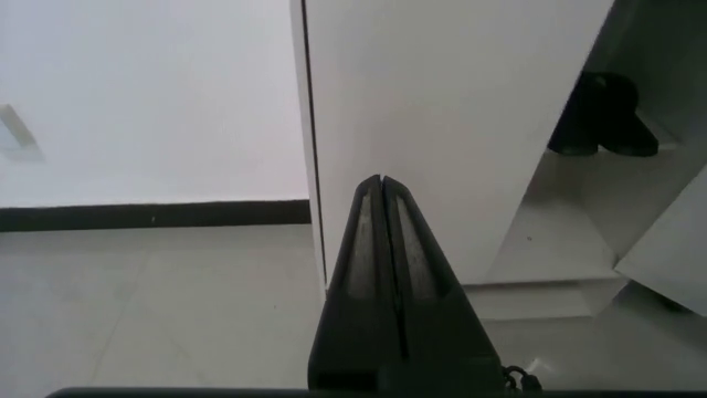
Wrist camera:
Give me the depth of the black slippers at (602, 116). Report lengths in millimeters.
514 millimeters
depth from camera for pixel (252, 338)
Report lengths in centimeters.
65.8 centimeters
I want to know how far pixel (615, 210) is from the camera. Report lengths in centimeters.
61.9 centimeters
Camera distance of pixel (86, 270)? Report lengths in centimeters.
76.0 centimeters
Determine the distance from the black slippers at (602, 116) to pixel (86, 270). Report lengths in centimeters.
98.7 centimeters
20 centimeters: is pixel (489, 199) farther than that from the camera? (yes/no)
Yes
